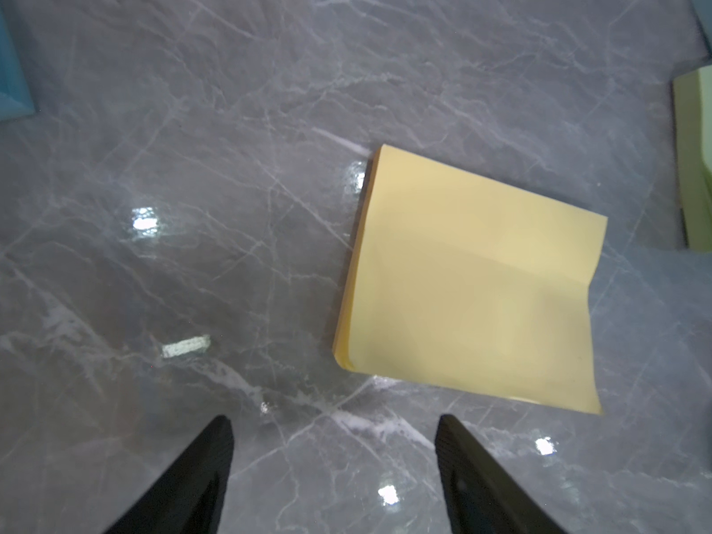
Along the viewing direction, how far away is the spot at pixel [541, 182]?
[a] 22.1 cm [b] 13.6 cm
[b] 13.6 cm
What depth does the camera see the spot at pixel [35, 309] at?
[a] 9.7 cm [b] 4.5 cm
[a] 9.7 cm
Estimate the camera's range to the spot at pixel [363, 284].
[a] 3.1 cm [b] 20.5 cm [c] 5.8 cm [d] 10.9 cm
[d] 10.9 cm
The spot at pixel [64, 51] is how far from the camera?
[a] 9.1 cm [b] 15.5 cm
[a] 9.1 cm
How far away does the spot at pixel [364, 390] sit from the point where this was shot?
[a] 3.4 cm [b] 1.8 cm [c] 12.7 cm [d] 6.6 cm
[c] 12.7 cm
